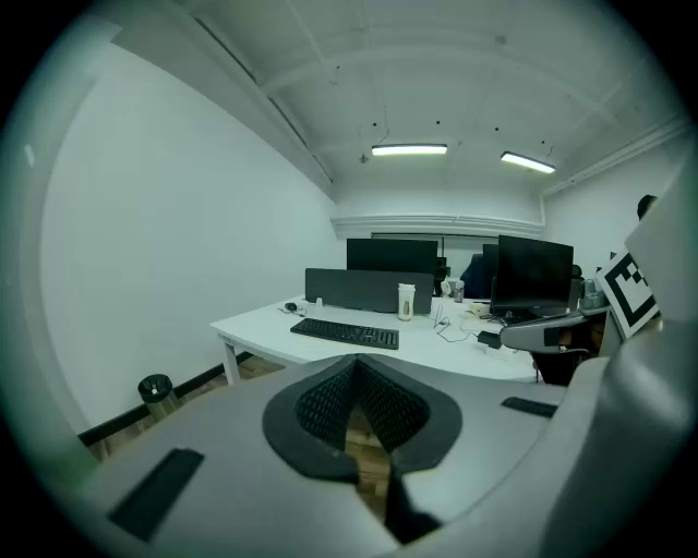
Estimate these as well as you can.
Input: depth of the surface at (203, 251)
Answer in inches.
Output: 42.5in.
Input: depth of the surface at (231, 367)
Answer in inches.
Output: 25.1in.
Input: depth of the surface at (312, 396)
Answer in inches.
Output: 2.4in.
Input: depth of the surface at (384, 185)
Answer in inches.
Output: 143.0in.
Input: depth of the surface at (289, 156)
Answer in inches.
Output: 88.1in.
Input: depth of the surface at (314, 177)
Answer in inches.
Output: 120.9in.
